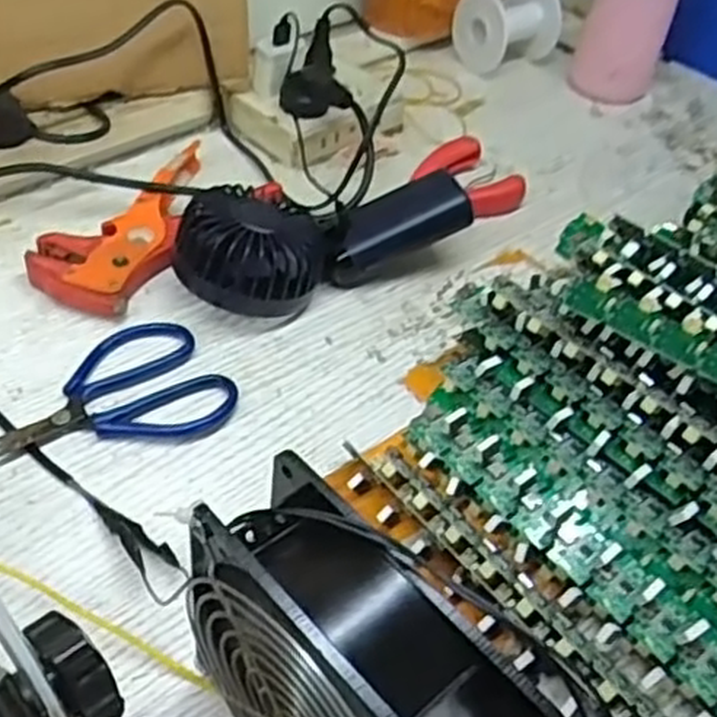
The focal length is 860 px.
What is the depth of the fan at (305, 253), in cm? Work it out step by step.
Edge pixels: (175, 245), (472, 224)
Physical size: about 18.3 cm
Size in the image = sqrt((472 - 175)^2 + (245 - 224)^2) = 298 px
Depth = focal length * physical size / size in the image = 860 * 18.3 / 298 = 52.8 cm
